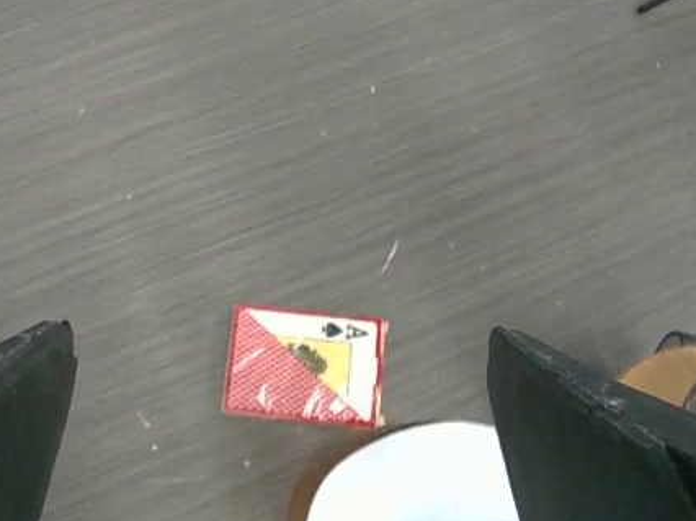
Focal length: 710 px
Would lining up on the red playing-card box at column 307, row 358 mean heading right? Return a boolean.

true

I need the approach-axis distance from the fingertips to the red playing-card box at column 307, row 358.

The gripper's remaining advance to be level with the red playing-card box at column 307, row 358 is 5.6 inches.

